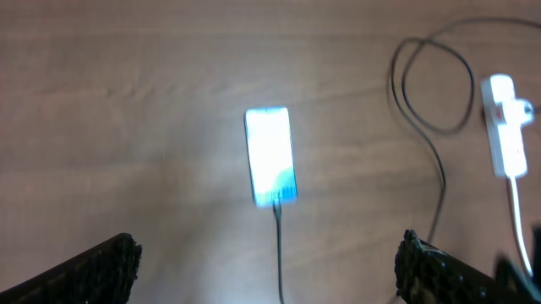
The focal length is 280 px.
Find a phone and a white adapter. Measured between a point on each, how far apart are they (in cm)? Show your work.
Phone: pixel (265, 119), depth ≈ 47.0 cm
White adapter: pixel (508, 109), depth ≈ 53.1 cm
Difference across the image ≈ 47.3 cm
Depth difference = 53.1 - 47.0 = 6.1 cm
Straight-line distance = √(difference across the image² + depth difference²) = √(47.3² + 6.1²) = 47.7 cm
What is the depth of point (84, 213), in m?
0.41
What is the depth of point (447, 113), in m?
0.56
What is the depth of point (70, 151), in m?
0.41
